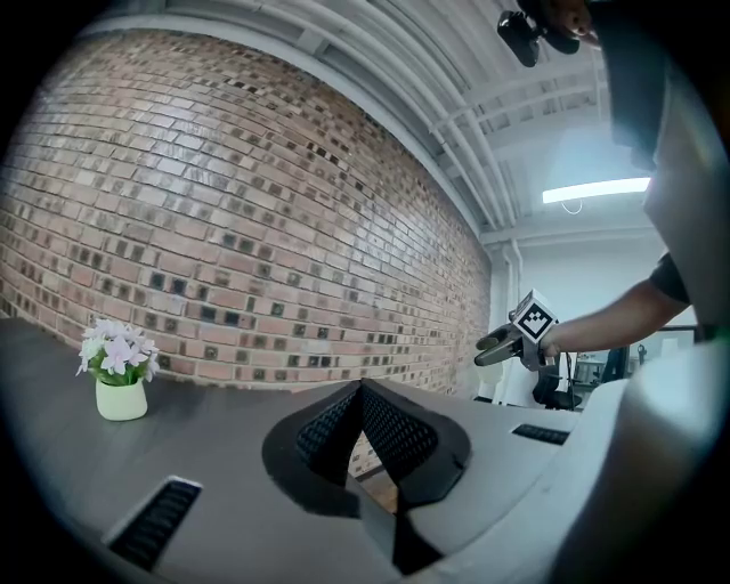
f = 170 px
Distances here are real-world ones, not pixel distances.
distance from point [242, 358] to point [438, 170]:
2.01 metres
depth to point [438, 170]:
1.40 metres
further back: point [242, 358] or point [492, 310]:
point [492, 310]
less depth (point [273, 143] vs point [438, 164]):
point [273, 143]
camera-to-point [428, 267] distance:
1.19 metres
viewer distance to point [432, 153]:
1.57 metres
dist point [428, 267] to point [438, 164]:
1.20 metres
